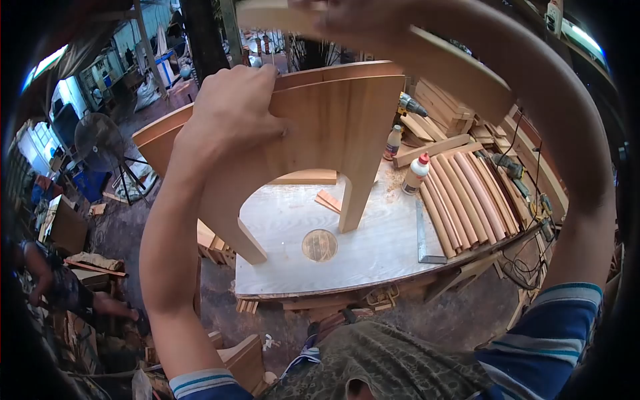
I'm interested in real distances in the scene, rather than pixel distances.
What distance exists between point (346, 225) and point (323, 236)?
10.6 cm

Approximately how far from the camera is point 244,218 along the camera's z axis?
71.2cm

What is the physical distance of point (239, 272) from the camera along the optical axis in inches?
23.49

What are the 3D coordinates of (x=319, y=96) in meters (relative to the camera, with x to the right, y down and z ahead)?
(-0.001, -0.126, 0.239)

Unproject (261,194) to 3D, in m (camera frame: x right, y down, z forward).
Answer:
(-0.225, -0.007, 0.771)

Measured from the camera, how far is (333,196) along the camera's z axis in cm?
74.5

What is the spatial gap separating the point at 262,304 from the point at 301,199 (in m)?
0.979

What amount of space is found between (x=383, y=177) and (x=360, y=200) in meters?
0.341

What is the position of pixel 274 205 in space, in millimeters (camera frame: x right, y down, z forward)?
(-167, 33, 748)

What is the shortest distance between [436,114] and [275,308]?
1.585m

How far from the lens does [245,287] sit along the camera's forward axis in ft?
1.885

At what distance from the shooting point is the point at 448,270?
1.131 metres

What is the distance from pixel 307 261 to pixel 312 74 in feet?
1.780

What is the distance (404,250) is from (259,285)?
48.8cm

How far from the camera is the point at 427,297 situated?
1.209 m

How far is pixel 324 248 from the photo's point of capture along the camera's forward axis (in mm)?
657

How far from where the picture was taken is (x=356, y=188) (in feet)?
1.514

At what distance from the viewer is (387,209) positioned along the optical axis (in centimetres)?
73.0
